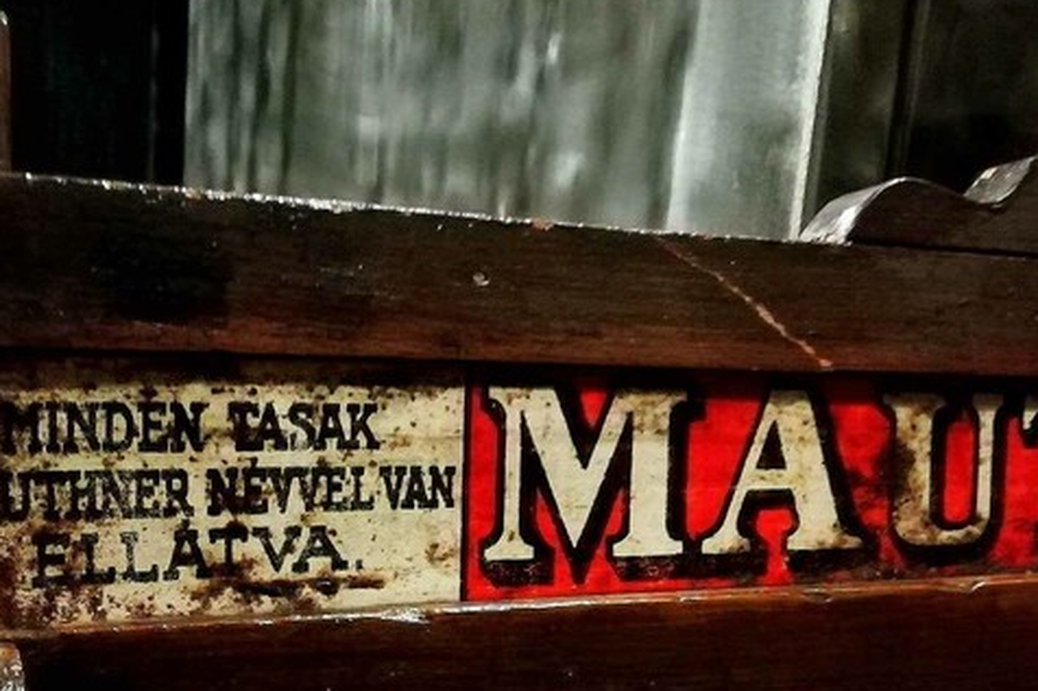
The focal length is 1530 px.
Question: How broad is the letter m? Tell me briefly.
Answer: I'd estimate 5.3 cm.

